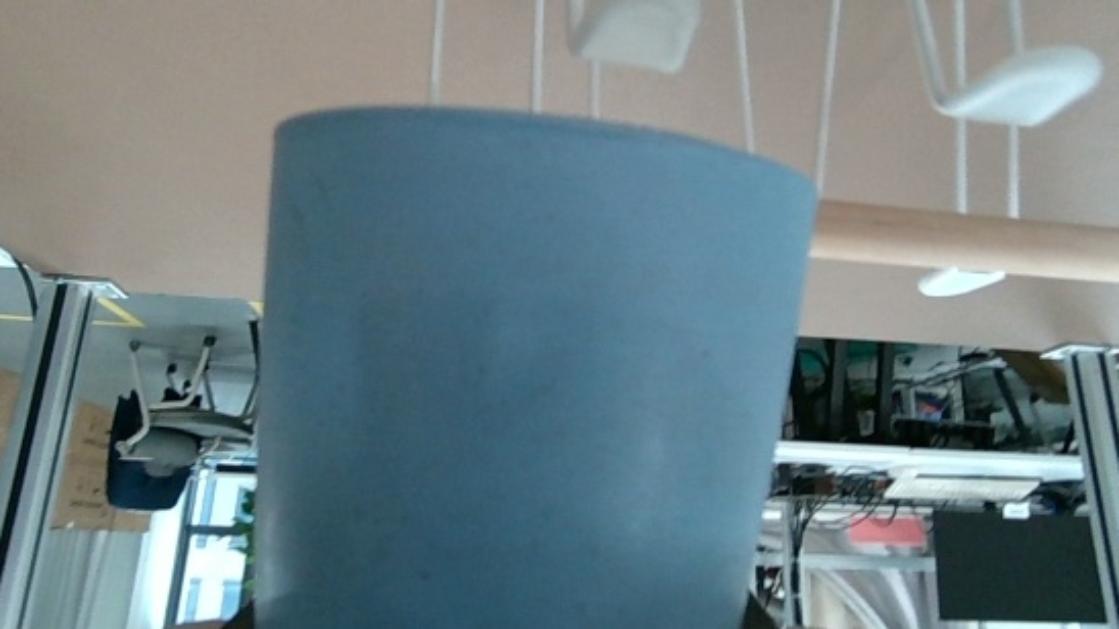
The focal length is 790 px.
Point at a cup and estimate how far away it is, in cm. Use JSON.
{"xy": [527, 452], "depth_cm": 9.0}
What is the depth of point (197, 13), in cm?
38.6
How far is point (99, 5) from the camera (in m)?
0.381
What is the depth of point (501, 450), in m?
0.090
